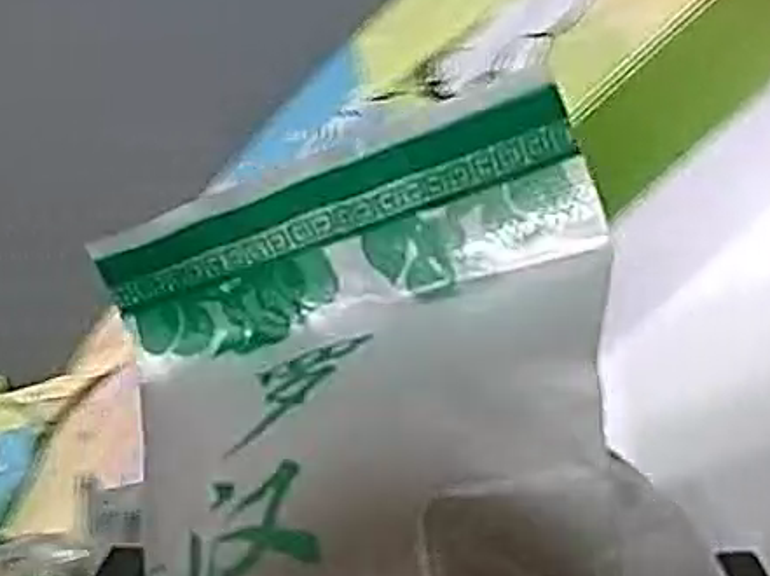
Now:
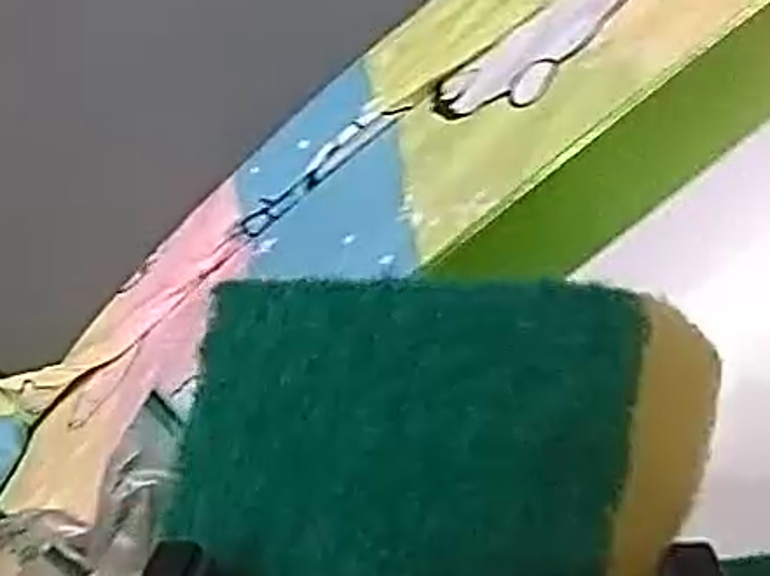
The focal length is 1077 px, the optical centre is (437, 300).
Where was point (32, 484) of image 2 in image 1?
[43, 499]
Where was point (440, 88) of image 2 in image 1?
[429, 69]
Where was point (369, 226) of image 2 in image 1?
hidden
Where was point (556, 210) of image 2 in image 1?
hidden
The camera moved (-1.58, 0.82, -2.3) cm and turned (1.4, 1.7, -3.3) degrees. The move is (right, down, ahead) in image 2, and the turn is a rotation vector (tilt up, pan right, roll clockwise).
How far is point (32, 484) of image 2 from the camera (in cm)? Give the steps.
Same point in image 1: (43, 499)
Lens distortion: too large to triangulate
Depth by eye ≈ 69.3 cm
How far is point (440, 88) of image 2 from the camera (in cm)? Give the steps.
Same point in image 1: (429, 69)
Lens distortion: small
Corrected for the turn = (429, 69) rotated by (-1.4, -1.7, 3.3) degrees = (410, 95)
Disparity in x = 410 - 440 = -30 px
Pixels from centre = 410 - 437 = -27 px
Depth = (focal length * move right - pixels from centre * move ahead) / disparity = (1077 * (-1.58) - (-27) * (-2.3)) / (-30) = (-1701.66 - 62.1) / (-30) = -1763.76 / (-30) = 58.8 cm
